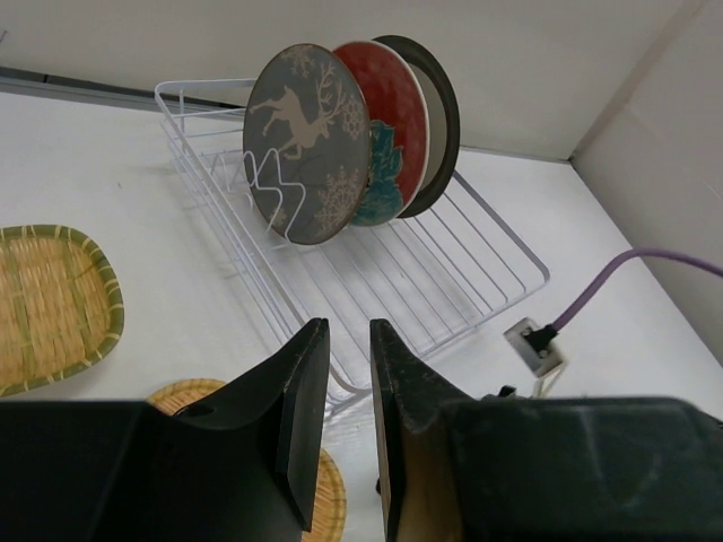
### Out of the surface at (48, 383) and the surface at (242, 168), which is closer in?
The surface at (48, 383)

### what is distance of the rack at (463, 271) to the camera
63.3 cm

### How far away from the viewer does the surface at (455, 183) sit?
76.3 cm

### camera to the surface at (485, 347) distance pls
55.9 cm

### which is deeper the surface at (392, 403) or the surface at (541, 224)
The surface at (541, 224)

